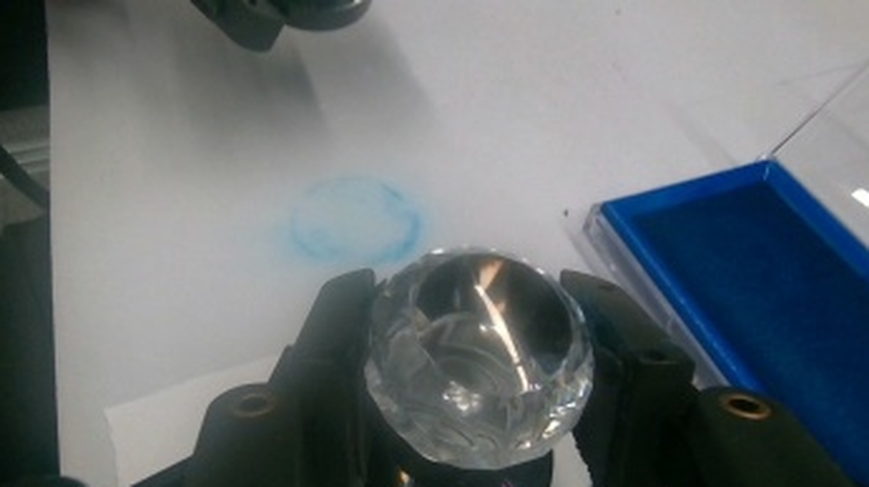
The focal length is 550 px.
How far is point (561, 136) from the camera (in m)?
0.245
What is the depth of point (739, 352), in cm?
17.1
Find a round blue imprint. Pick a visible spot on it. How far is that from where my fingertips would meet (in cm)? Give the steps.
Where the fingertips would meet: pixel (466, 332), depth ≈ 11.2 cm
Round blue imprint: pixel (355, 219), depth ≈ 20.9 cm
Ahead = object depth - fingertip depth = 20.9 - 11.2 = 9.7 cm
Right of the fingertips ≈ -3.5 cm
Down from the fingertips ≈ -3.8 cm
Distance = sqrt(ahead^2 + right^2 + down^2) = sqrt(9.7^2 + (-3.5)^2 + (-3.8)^2) = 11.0 cm
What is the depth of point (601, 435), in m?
0.085
